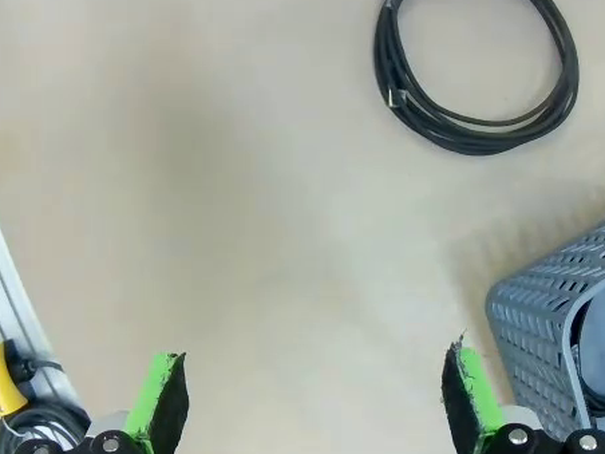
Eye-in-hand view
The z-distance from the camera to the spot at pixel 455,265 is 34cm.
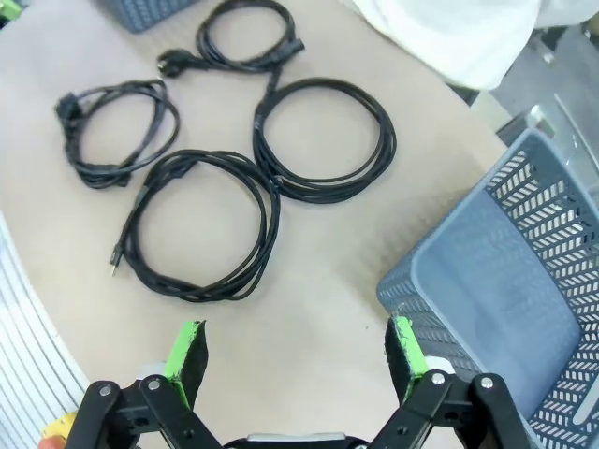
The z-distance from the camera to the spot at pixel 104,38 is 41cm.
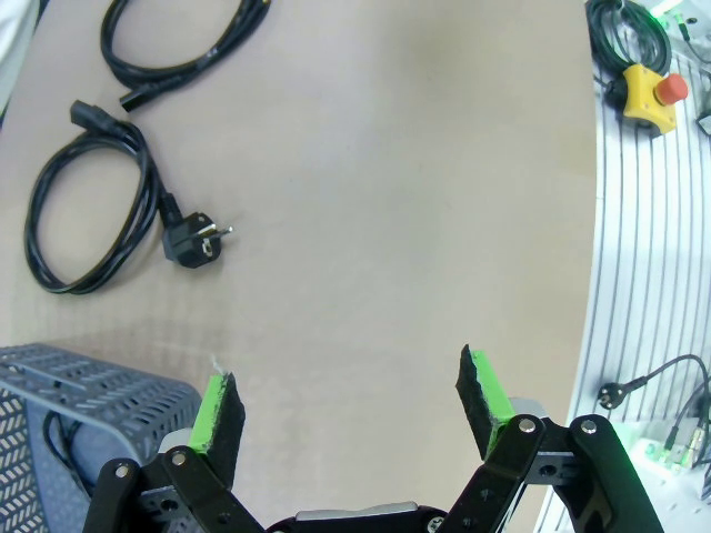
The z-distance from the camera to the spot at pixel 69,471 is 28cm.
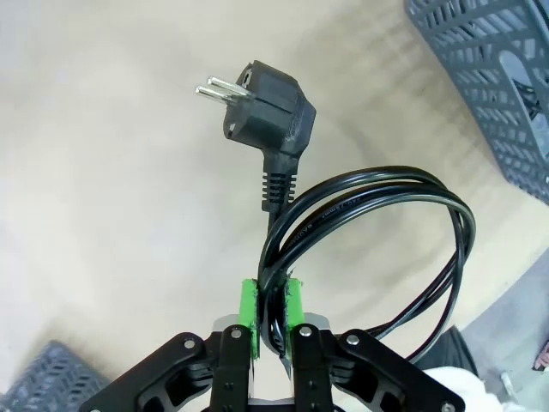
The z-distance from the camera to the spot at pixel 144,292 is 26cm.
